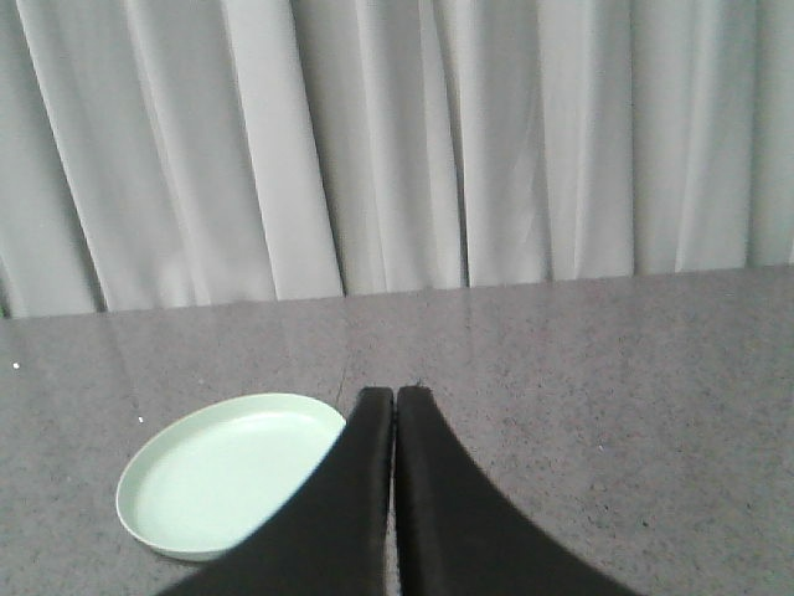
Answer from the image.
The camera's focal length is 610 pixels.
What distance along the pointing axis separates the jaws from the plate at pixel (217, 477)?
About 30.0 cm along the axis.
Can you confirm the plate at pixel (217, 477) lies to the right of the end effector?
No.
